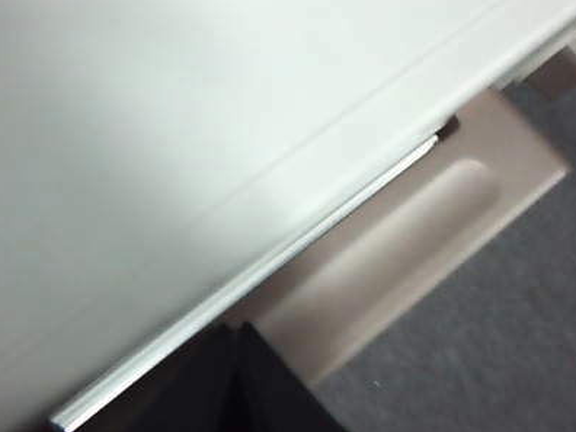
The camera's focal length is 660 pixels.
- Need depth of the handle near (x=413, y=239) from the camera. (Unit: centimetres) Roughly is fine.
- roughly 14 centimetres
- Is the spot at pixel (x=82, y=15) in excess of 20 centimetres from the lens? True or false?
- false
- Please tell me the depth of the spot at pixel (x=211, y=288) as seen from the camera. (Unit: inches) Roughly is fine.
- roughly 4 inches
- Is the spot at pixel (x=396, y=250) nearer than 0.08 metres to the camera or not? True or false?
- false
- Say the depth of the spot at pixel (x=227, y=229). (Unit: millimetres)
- roughly 107 millimetres
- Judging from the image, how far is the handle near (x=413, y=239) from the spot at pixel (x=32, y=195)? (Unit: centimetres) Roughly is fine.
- roughly 8 centimetres
